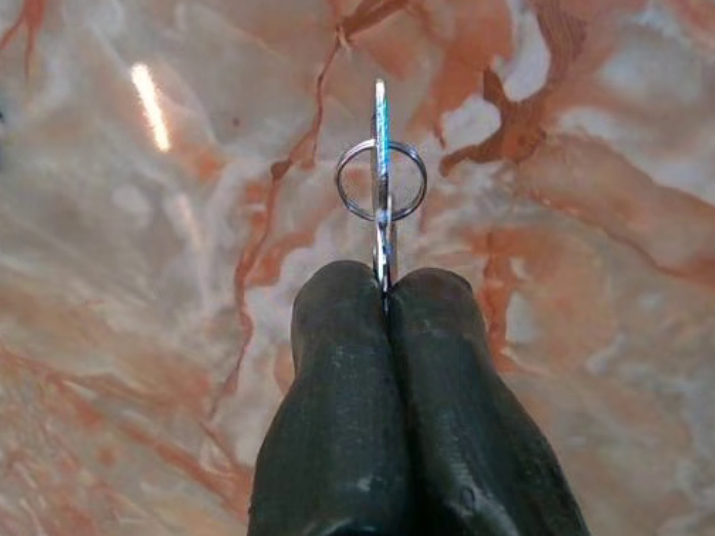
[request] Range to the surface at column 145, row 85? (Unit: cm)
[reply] 30.4 centimetres.
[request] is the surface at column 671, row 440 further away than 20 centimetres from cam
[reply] Yes.
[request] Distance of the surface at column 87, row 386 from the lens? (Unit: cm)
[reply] 45.0 centimetres.
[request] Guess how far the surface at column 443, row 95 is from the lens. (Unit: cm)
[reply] 27.3 centimetres.
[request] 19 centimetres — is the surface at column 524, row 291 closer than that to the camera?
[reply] No.
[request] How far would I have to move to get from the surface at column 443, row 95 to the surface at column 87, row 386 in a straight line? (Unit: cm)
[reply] 35.9 centimetres.
